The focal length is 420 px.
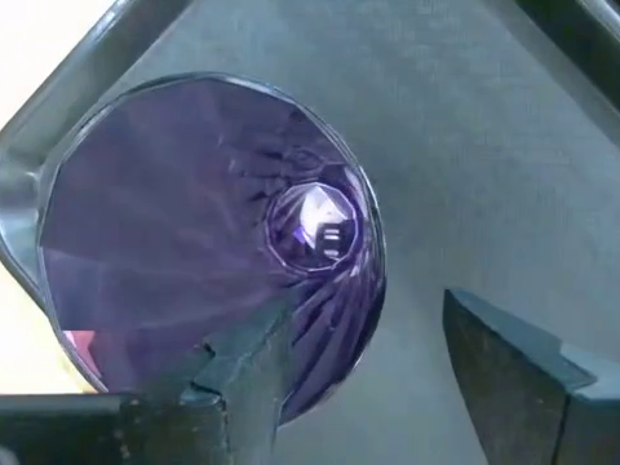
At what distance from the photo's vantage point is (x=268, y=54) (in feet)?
0.849

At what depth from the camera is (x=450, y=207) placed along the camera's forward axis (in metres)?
0.245

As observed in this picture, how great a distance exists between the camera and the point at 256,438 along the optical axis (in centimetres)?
7.4

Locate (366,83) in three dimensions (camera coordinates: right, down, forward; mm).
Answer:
(34, -89, 249)

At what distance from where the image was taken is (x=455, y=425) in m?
0.253

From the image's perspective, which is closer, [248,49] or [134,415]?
[134,415]

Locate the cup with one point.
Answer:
(198, 233)

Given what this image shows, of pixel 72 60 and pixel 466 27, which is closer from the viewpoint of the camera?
pixel 466 27

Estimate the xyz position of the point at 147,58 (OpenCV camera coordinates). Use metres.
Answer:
(-0.104, -0.111, 0.274)

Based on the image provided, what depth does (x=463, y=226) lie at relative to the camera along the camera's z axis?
24.4 centimetres

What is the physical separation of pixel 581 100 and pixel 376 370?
0.199 meters

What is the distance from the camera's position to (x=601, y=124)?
0.226 meters

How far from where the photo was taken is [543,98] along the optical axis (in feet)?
0.757

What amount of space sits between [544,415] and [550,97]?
22.2 cm

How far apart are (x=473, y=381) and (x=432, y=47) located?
211 millimetres

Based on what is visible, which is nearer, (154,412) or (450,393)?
(154,412)

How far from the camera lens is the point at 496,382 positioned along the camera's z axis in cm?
7.7

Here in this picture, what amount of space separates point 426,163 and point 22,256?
266 millimetres
